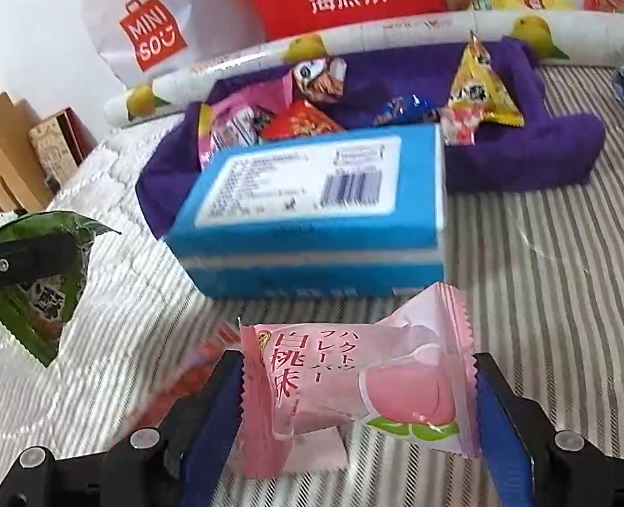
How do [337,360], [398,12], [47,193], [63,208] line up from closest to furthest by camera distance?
1. [337,360]
2. [398,12]
3. [63,208]
4. [47,193]

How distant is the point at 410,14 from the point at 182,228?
0.365 meters

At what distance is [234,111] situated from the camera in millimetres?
318

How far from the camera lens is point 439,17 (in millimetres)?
364

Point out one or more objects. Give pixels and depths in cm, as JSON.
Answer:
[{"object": "pink peach candy", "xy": [360, 380], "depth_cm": 10.7}]

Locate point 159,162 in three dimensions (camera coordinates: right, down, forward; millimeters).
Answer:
(-139, -81, 345)

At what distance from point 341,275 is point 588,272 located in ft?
0.467

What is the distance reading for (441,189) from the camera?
19.0 centimetres

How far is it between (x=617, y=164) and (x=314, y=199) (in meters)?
0.233

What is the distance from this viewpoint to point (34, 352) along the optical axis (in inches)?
6.60

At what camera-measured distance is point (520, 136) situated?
235 millimetres

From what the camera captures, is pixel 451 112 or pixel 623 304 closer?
pixel 623 304

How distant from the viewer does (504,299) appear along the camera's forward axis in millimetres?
201

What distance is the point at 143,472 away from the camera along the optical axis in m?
0.066

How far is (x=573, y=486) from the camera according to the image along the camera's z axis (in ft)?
0.178

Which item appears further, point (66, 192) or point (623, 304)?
point (66, 192)

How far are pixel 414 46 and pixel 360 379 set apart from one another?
1.254ft

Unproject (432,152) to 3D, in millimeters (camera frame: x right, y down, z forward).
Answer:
(63, -55, 207)
